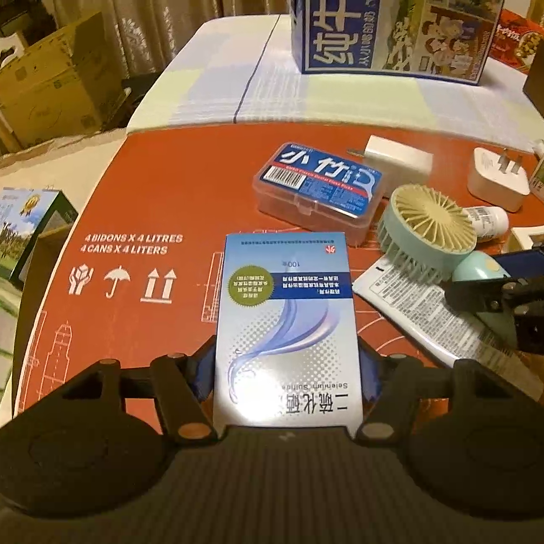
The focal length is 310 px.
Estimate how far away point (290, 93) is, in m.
0.32
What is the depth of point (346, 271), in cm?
14.4
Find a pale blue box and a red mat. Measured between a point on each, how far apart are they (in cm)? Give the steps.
Pale blue box: pixel (287, 327), depth ~ 13.1 cm
Red mat: pixel (178, 180), depth ~ 25.3 cm
Gap across the image ~ 13.7 cm
Depth gap = 25.3 - 13.1 = 12.2 cm
Straight-line distance = sqrt(gap across the image**2 + depth gap**2) = sqrt(13.7**2 + 12.2**2) = 18.3 cm
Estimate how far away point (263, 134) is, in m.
0.28
